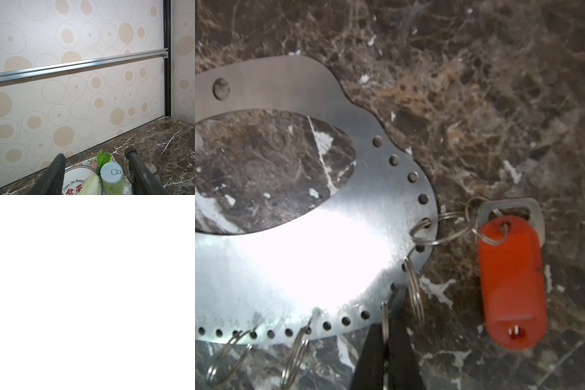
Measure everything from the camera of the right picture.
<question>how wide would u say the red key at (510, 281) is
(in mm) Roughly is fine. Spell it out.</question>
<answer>twenty-two millimetres</answer>
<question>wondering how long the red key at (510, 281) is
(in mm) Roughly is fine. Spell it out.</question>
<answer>forty-nine millimetres</answer>
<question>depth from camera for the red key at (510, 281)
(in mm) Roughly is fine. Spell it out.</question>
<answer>eighty-seven millimetres</answer>
